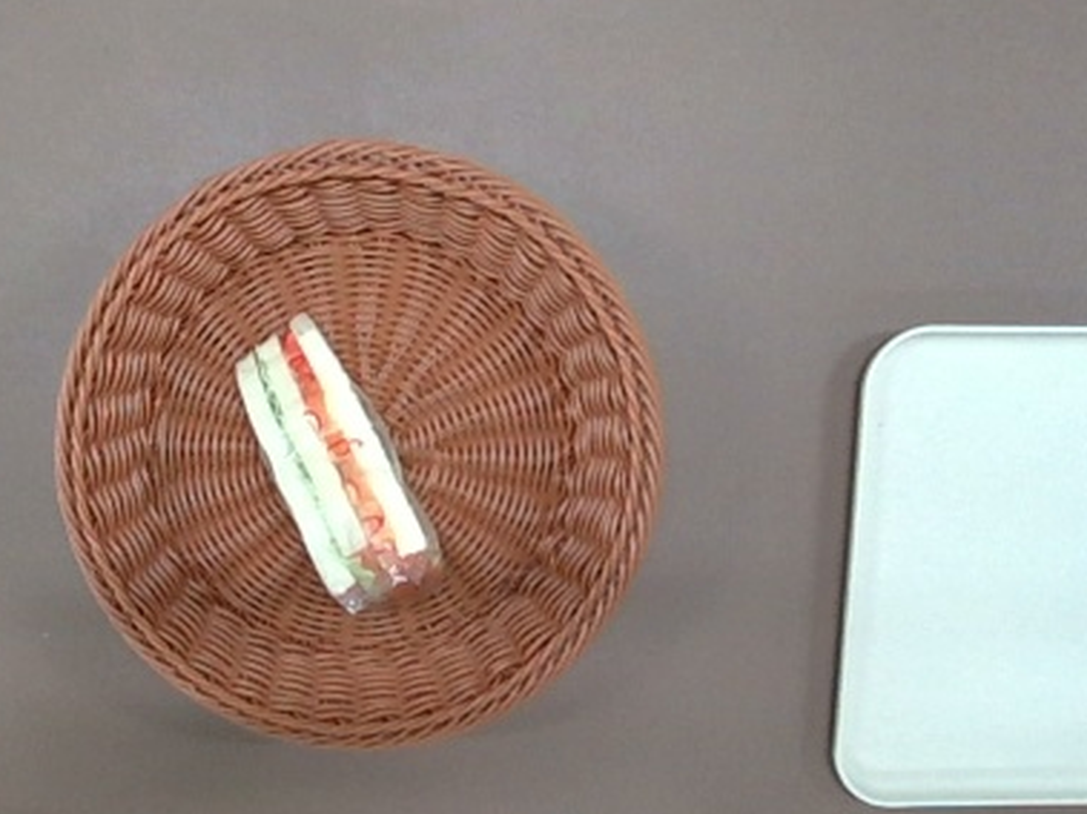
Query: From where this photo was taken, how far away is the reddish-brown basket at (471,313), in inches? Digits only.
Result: 22.3
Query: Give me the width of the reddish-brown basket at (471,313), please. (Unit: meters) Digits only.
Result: 0.288
